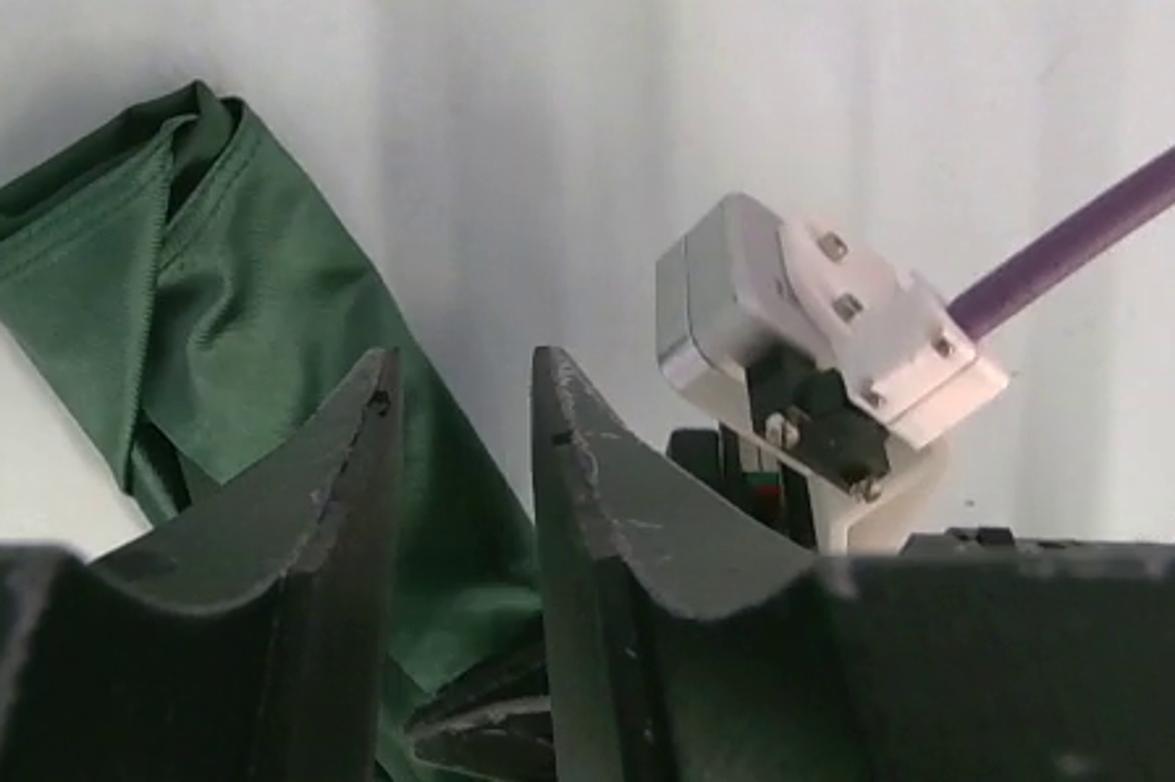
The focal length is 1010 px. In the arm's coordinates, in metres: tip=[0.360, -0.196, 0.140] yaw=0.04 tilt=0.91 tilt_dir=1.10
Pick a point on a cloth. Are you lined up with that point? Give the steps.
Cloth: pixel (184, 287)
Spot straight below the gripper: (222, 284)
Offset right in the picture ≈ -0.009 m
Offset up in the picture ≈ 0.000 m
Picture right, in the arm's axes = (cos(yaw), sin(yaw)) = (cos(0.04), sin(0.04)) = (0.999, 0.040)
Picture up, in the arm's axes = (-sin(yaw), cos(yaw)) = (-0.040, 0.999)
Move = offset right · picture right + offset up · picture up = -0.009 · (0.999, 0.040) + 0.000 · (-0.040, 0.999) = (-0.009, 0.000) m
Goal = tip + move = (0.360, -0.196) + (-0.009, 0.000) = (0.351, -0.196) m
Length of the move = √((-0.009)² + 0.000²) = 0.009 m
Lined up (within 0.02 m)? 0.009 < 0.02, so yes
